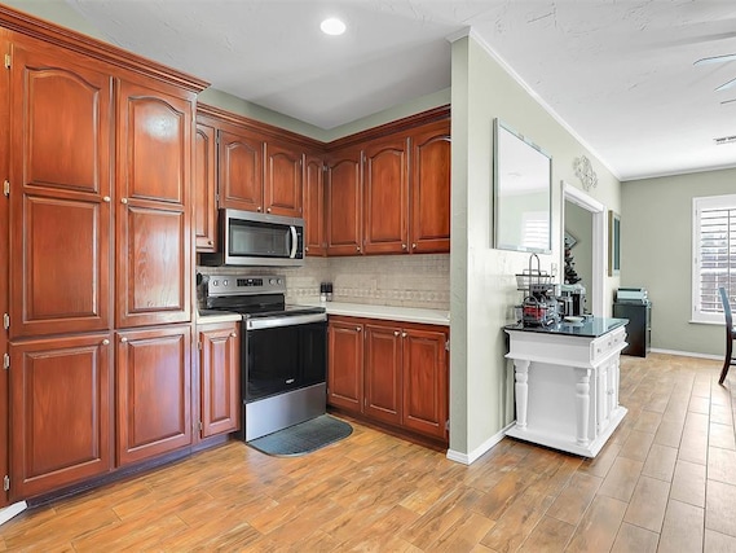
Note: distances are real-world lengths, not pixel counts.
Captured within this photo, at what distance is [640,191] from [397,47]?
212 inches

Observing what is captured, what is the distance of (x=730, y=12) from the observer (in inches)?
90.0

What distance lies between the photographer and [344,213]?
380 cm

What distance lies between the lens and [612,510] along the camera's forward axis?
80.8 inches

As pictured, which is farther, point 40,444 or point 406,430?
point 406,430

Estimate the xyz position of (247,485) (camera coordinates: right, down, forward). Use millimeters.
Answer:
(-691, 1199, 2329)

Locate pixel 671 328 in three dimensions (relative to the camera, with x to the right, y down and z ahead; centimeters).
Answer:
(454, 77, 598)

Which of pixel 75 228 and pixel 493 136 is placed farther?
pixel 493 136

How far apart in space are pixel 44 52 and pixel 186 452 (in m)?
2.42

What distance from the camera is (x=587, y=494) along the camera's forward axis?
221 centimetres

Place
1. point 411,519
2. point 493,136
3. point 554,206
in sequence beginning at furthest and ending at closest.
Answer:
point 554,206 > point 493,136 > point 411,519

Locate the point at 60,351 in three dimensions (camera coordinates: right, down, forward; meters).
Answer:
(-1.58, 0.38, 2.08)

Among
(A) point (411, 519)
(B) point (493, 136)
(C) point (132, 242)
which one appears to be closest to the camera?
(A) point (411, 519)

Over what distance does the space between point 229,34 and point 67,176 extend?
133 cm

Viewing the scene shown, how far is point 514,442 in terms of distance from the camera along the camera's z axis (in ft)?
9.55

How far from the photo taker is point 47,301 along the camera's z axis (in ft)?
6.71

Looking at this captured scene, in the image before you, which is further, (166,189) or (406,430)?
(406,430)

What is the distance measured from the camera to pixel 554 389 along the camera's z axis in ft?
9.26

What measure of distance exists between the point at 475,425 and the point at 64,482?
2339mm

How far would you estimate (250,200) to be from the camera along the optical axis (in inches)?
130

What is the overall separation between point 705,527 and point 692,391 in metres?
2.77

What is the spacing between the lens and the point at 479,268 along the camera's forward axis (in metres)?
2.68

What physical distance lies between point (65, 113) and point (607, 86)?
12.2ft
